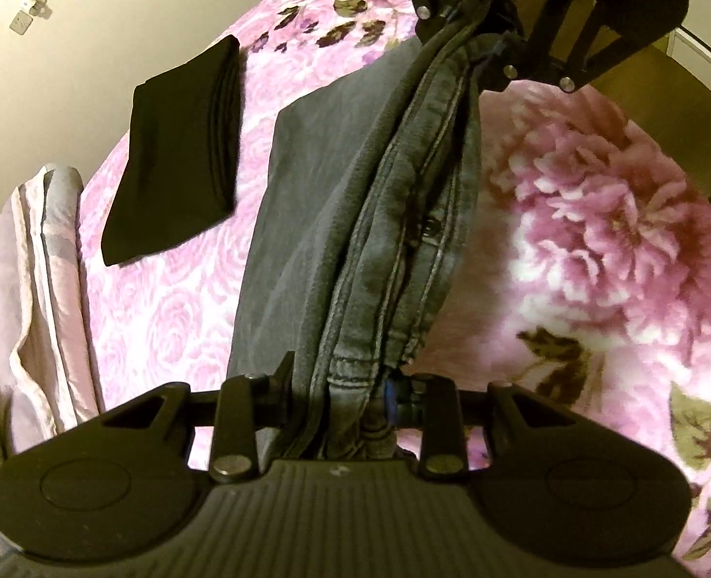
The distance between the camera and pixel x=570, y=276 comes out to 23 cm.
From the lens, the pink floral blanket seen at x=588, y=234 is about 23 cm away.
Pixel x=570, y=276 lies at a distance from the pink floral blanket seen at x=588, y=234 of about 4 cm.
Between pixel x=78, y=374 and pixel x=243, y=24, the one closer to the camera is pixel x=78, y=374.
The camera sees pixel x=586, y=510 at a depth of 4 cm.
Relative to the camera, pixel x=303, y=65 sits at a depth of 41 cm.
Pixel x=121, y=503 appears at a camera distance of 4 cm.
Taking depth into account, pixel x=78, y=374 and pixel x=303, y=65 are 57 cm apart.
